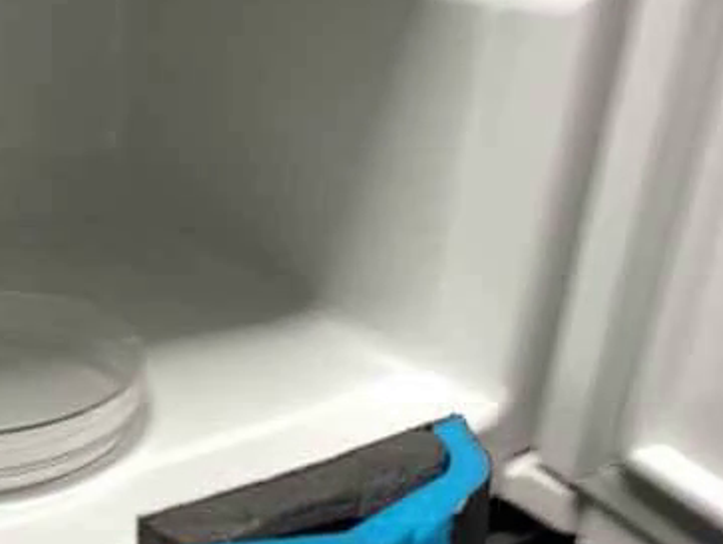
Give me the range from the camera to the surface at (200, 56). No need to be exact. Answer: I'd estimate 42 centimetres.
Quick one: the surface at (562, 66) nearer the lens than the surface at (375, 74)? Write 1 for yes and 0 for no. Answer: 1
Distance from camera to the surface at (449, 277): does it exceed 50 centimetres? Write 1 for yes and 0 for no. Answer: 0
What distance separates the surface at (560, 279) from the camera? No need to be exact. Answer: Around 28 centimetres.
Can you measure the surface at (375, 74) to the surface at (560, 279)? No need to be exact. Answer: Around 10 centimetres.
